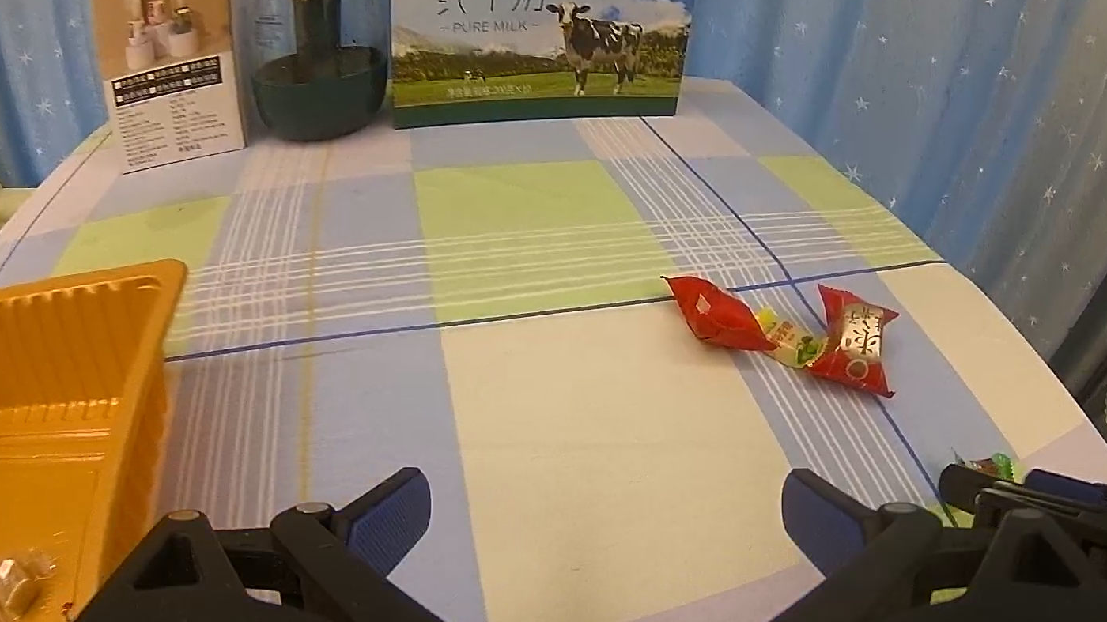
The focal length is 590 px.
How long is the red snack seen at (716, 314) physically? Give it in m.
0.06 meters
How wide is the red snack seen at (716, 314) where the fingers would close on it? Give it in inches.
1 inch
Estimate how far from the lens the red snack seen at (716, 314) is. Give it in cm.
30 centimeters
